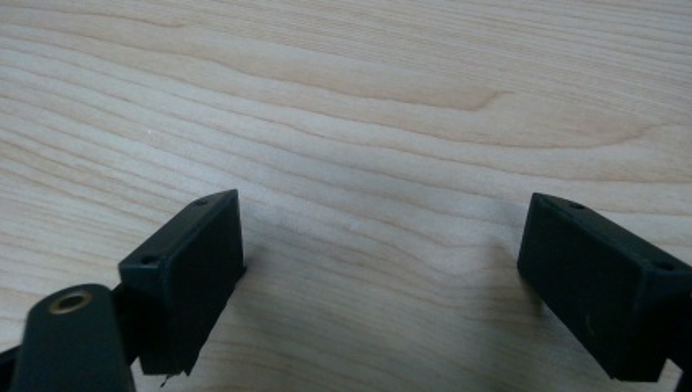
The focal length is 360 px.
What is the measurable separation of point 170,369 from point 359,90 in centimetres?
10.5

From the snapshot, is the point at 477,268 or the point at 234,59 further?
the point at 234,59

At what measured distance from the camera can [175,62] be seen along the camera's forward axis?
0.140m

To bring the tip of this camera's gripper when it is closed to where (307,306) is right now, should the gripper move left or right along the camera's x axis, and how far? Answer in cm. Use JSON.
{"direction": "left", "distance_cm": 1.9}

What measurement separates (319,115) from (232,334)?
7.6cm

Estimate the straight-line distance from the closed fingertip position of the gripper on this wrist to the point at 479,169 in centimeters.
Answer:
3.9

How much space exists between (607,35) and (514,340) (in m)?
0.135

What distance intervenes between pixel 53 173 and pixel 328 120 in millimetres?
94

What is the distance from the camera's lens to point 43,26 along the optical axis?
151 millimetres

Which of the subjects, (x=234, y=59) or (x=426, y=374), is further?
(x=234, y=59)

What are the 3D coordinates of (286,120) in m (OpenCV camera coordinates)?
(-0.021, -0.027, 0.126)

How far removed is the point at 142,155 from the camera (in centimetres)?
12.0

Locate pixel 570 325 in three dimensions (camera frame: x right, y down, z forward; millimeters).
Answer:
(47, 27, 74)

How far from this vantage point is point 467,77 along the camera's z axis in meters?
0.136

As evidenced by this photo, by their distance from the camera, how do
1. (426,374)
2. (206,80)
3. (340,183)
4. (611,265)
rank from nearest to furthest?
1. (611,265)
2. (426,374)
3. (340,183)
4. (206,80)

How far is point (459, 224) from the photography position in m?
0.108

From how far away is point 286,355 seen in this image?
0.300 ft

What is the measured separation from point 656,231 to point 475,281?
59 mm

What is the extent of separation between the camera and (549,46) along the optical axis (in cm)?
14.3

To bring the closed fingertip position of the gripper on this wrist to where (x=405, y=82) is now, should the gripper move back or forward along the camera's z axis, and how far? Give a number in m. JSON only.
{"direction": "forward", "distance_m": 0.022}

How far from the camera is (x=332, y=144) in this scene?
121mm

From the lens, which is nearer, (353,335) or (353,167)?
(353,335)

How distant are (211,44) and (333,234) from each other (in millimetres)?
98

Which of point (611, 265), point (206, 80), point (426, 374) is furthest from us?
point (206, 80)

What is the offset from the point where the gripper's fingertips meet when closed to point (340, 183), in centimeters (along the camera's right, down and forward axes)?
(-1.0, -1.0, 0.2)

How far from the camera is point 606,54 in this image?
5.56 inches

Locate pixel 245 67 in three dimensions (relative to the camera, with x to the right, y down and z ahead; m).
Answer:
(-0.039, -0.050, 0.139)
